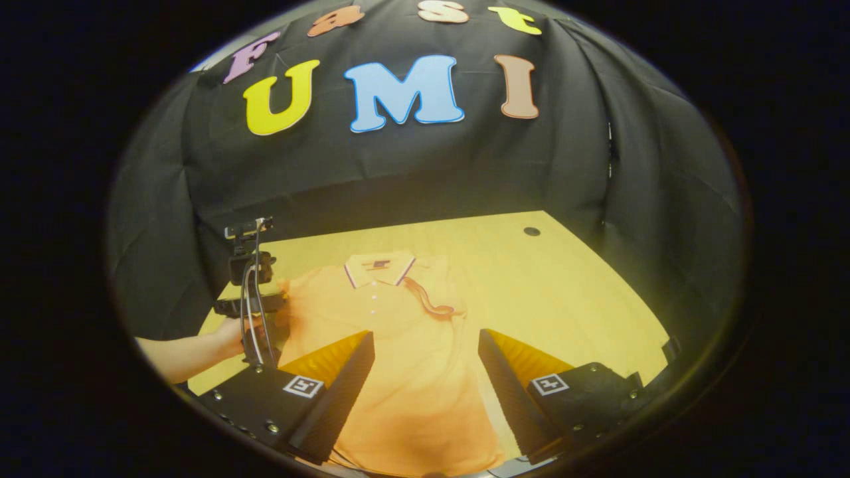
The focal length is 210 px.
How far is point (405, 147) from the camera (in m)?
0.572
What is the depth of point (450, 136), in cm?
56.1
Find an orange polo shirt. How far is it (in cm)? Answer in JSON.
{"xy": [417, 319], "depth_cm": 36.3}
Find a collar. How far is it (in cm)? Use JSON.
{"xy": [390, 264], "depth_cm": 49.9}
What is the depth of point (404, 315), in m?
0.373
